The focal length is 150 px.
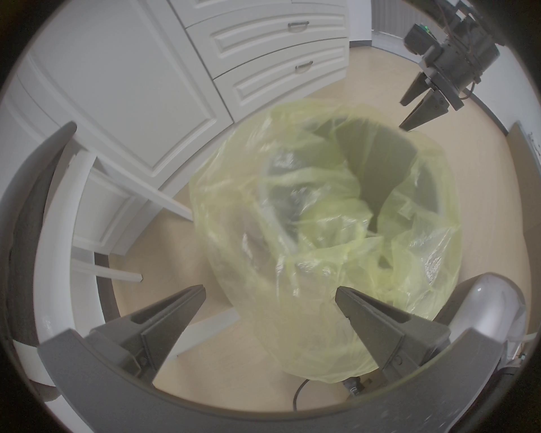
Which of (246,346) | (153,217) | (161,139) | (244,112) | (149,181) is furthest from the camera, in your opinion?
(153,217)

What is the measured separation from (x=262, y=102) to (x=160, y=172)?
463 millimetres

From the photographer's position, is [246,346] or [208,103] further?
[208,103]

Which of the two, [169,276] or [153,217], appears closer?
[169,276]

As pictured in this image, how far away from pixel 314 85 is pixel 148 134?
0.756 metres

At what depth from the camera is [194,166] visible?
0.519 m

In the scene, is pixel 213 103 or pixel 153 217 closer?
pixel 213 103

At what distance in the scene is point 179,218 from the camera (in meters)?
0.496

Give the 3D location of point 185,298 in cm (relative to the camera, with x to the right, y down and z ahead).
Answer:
(-4.9, 4.8, 7.1)

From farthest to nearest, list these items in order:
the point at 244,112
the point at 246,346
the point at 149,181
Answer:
the point at 244,112 → the point at 149,181 → the point at 246,346

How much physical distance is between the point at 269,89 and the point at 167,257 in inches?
29.24

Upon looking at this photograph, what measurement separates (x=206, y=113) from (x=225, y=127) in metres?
0.092

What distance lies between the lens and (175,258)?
1.457 feet

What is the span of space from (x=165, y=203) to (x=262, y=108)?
0.505m

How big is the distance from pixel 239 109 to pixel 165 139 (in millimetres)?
278

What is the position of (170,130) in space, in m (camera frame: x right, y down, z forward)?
(-0.312, -0.268, 0.358)

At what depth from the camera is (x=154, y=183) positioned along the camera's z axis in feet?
1.418

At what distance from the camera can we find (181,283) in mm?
407

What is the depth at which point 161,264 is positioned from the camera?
45.0cm

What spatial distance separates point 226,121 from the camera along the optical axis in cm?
45.9

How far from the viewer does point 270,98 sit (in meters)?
0.491

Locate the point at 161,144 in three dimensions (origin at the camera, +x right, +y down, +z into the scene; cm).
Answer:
(-34.5, -23.0, 36.8)

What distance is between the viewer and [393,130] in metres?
0.146
